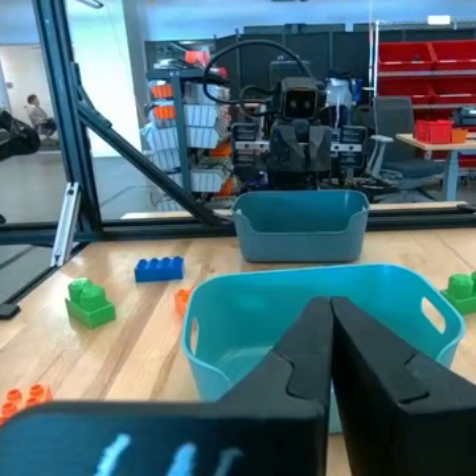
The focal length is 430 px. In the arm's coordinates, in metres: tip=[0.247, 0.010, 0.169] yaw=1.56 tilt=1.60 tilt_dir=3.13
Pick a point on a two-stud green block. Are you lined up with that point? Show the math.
Two-stud green block: pixel (474, 296)
Where the gripper would land if lowered vertically: below the picture
Gap right in the picture ≈ 0.187 m
Gap up in the picture ≈ 0.333 m
Picture right, in the arm's axes = (cos(yaw), sin(yaw)) = (cos(1.56), sin(1.56)) = (0.011, 1.000)
Picture up, in the arm's axes = (-sin(yaw), cos(yaw)) = (-1.000, 0.011)
Move = gap right × picture right + gap up × picture up = 0.187 × (0.011, 1.000) + 0.333 × (-1.000, 0.011) = (-0.331, 0.191) m
New position = tip + move = (0.247, 0.010) + (-0.331, 0.191) = (-0.084, 0.201) m
Distance to move = √((-0.331)² + 0.191²) = 0.382 m
Lined up (within 0.02 m)? 0.382 ≥ 0.02, so no
